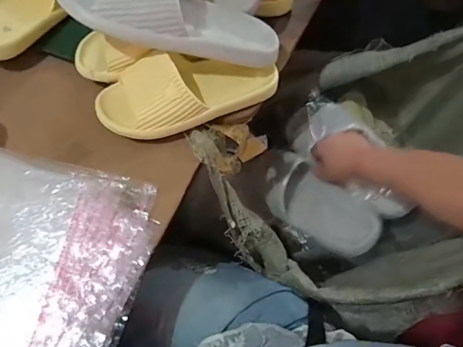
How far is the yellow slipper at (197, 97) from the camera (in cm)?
52.3
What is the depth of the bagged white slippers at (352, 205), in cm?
68.7
